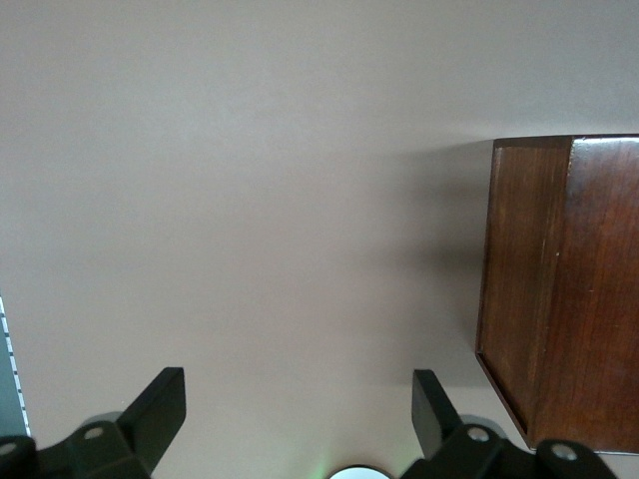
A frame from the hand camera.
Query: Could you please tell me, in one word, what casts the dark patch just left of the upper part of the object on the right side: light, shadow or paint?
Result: Shadow
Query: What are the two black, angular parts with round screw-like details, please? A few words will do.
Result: The gripper's fingers
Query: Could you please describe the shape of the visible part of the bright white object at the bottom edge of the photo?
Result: The visible part is a rounded dome, like the top of a circle.
Query: What's the distance from my viewpoint to the point at (168, 159)?
Result: 60.4 centimeters
Query: depth of the point at (559, 289)
Result: 38.8 centimeters
Query: What distance separates the point at (577, 340) from the camera?
Result: 39.9 centimeters
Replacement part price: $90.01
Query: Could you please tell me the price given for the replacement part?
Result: $90.01
